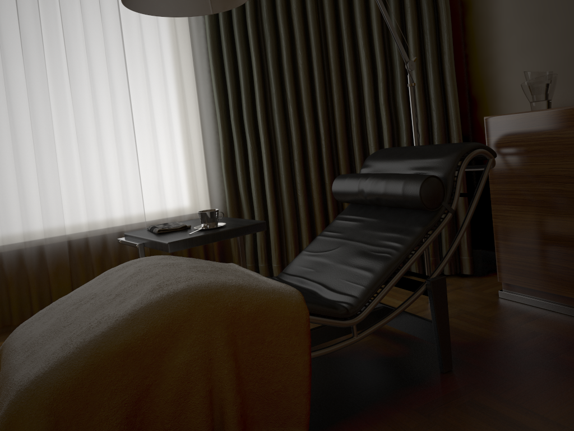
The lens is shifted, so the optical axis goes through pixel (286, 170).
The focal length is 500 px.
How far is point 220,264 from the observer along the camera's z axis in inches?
73.2

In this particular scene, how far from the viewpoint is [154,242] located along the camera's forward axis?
84.3 inches

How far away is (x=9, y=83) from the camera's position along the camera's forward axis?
2.72 m

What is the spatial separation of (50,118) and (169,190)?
0.81 m

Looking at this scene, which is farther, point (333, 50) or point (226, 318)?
point (333, 50)

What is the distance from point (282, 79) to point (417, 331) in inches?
71.5

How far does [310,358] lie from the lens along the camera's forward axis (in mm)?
1464

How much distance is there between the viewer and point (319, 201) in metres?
3.09

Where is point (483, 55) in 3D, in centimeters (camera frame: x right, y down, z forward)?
(114, -67, 287)

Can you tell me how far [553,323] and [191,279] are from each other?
1.58 metres

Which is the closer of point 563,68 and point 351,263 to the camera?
point 351,263

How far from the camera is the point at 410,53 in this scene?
2.87m

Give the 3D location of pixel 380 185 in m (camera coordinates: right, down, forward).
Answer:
(0.37, 0.06, 1.94)

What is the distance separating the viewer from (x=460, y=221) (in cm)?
283

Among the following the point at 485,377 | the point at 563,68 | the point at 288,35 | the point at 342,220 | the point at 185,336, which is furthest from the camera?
the point at 288,35

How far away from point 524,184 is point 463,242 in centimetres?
68

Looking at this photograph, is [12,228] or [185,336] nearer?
[185,336]

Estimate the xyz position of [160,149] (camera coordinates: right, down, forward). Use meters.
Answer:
(-0.80, -0.14, 3.14)

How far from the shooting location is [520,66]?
268cm

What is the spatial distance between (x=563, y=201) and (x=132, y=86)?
243cm

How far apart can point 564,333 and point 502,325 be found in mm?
233

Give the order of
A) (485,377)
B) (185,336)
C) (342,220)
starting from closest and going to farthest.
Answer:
(185,336), (485,377), (342,220)

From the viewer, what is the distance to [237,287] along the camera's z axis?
141 cm
